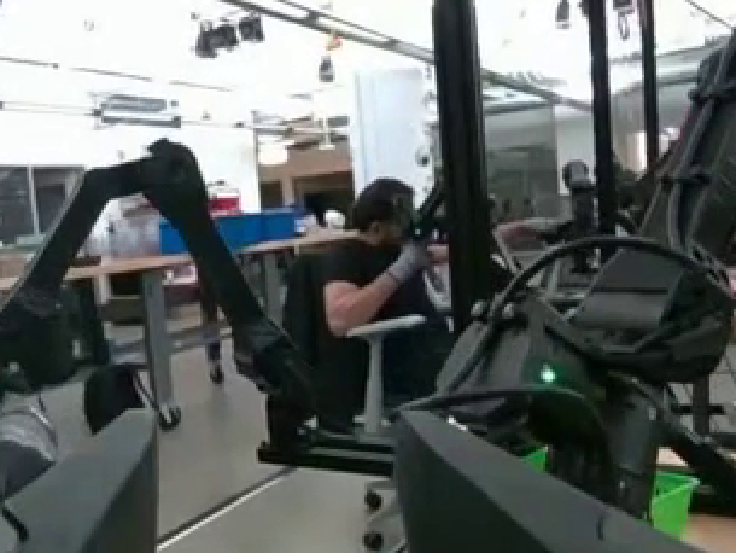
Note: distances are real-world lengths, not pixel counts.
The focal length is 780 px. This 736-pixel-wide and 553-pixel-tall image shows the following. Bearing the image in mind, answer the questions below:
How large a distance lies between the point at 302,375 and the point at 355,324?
166.3 cm

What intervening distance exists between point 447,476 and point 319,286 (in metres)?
2.661

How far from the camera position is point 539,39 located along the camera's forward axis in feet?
16.527

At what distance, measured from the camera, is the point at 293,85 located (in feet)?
17.815

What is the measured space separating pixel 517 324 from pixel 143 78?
507.4cm

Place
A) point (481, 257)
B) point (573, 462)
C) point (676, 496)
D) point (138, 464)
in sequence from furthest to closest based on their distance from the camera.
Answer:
point (481, 257) → point (676, 496) → point (573, 462) → point (138, 464)

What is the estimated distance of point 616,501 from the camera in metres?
0.429

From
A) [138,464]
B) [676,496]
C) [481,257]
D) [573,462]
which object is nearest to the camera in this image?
[138,464]

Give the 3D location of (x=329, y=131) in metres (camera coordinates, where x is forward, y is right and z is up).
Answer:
(5.471, -0.285, 0.988)

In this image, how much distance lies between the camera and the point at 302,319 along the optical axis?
272.2 cm

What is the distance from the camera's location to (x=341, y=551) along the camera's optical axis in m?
2.660

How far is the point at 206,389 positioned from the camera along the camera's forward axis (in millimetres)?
5167

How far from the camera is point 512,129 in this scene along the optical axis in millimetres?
4772

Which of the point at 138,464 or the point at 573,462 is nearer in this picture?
the point at 138,464

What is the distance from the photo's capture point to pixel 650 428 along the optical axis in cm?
43.9

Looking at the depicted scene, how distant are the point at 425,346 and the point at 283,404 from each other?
1.663m

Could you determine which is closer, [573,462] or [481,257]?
[573,462]

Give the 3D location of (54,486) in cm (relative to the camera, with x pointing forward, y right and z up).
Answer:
(7.4, -3.2, -2.1)

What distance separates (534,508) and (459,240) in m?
0.746

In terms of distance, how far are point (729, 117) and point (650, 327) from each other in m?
0.167

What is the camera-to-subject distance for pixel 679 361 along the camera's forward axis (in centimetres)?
45.6

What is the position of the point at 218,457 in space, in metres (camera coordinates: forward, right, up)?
(3.764, -0.735, -0.890)
